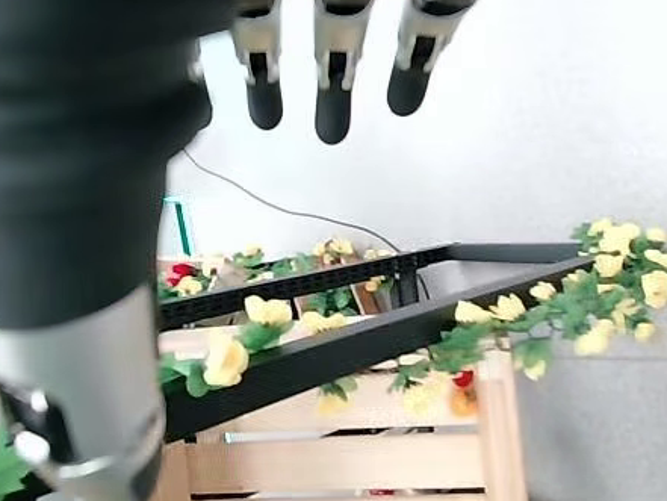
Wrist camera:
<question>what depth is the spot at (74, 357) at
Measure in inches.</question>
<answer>I'd say 2.8 in.</answer>
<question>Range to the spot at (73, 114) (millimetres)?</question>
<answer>Looks like 51 mm.</answer>
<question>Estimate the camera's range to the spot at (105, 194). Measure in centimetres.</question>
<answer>Roughly 5.9 cm.</answer>
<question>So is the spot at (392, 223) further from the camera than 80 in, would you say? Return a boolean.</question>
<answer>False</answer>
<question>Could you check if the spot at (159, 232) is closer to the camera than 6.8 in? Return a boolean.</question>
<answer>True</answer>
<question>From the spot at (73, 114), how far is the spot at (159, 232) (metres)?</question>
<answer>roughly 0.026 m</answer>
